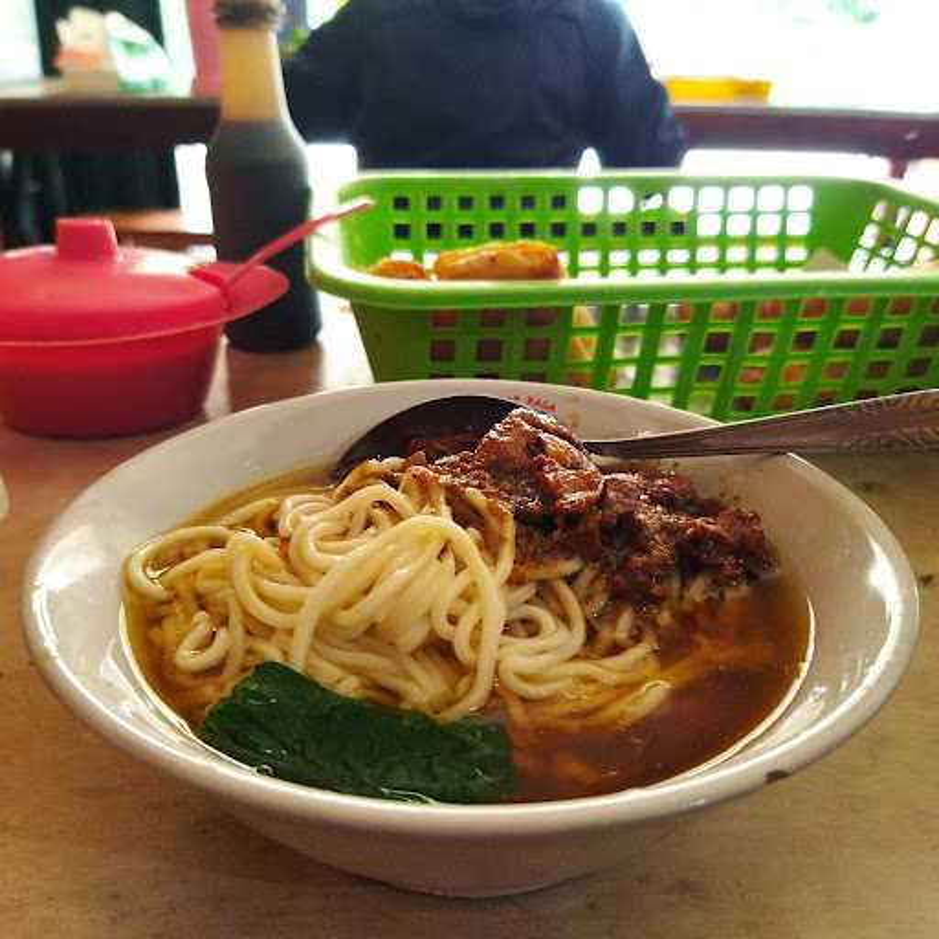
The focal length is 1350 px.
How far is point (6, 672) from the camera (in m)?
0.318
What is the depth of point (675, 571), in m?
0.332
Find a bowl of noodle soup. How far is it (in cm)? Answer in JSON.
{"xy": [450, 629], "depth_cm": 31.1}
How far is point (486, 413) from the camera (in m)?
0.363
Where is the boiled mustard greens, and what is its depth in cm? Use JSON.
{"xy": [356, 743], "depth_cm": 27.1}
